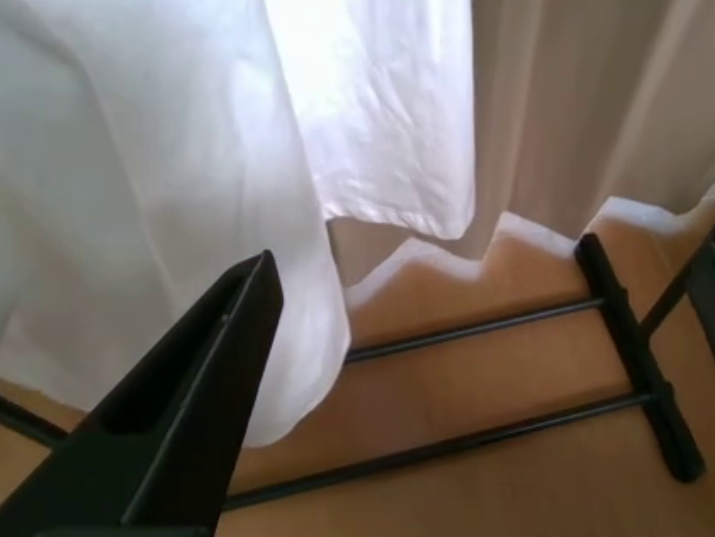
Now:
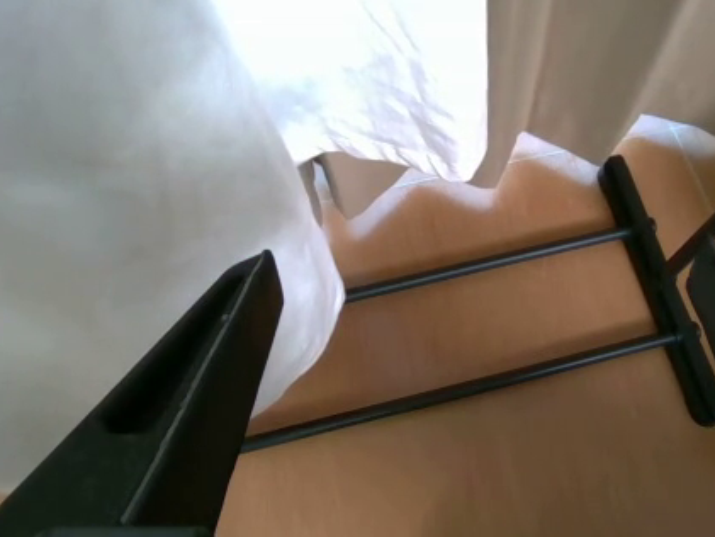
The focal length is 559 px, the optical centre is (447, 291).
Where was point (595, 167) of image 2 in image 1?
[571, 243]
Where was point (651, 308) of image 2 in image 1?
[627, 369]
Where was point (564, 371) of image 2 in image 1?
[549, 427]
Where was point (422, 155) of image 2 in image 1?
[419, 217]
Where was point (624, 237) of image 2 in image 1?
[599, 304]
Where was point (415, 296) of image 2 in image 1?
[408, 359]
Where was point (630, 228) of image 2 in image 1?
[605, 297]
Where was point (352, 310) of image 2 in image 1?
[350, 370]
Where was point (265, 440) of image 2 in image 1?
[263, 494]
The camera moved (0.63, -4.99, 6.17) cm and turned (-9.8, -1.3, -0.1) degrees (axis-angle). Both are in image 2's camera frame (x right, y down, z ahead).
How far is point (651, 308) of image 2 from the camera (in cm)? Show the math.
Match in image 1: (627, 369)
Lens distortion: small
With the camera's turn undone = (627, 369) rotated by (9.8, 1.3, 0.1) degrees = (639, 273)
Shift in y = 273 - 308 = -35 px
Pixels from centre = 273 - 291 = -18 px
Depth = (focal length * move down - pixels from centre * move ahead) / shift = (559 * (-4.99) - (-18) * 6.17) / (-35) = (-2789.41 - (-111.06)) / (-35) = -2678.35 / (-35) = 76.5 cm
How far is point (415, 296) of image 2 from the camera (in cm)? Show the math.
Match in image 1: (408, 359)
Lens distortion: small
With the camera's turn undone = (408, 359) rotated by (9.8, 1.3, 0.1) degrees = (421, 263)
Shift in y = 263 - 296 = -33 px
Pixels from centre = 263 - 291 = -28 px
Depth = (focal length * move down - pixels from centre * move ahead) / shift = (559 * (-4.99) - (-28) * 6.17) / (-33) = (-2789.41 - (-172.76)) / (-33) = -2616.65 / (-33) = 79.3 cm
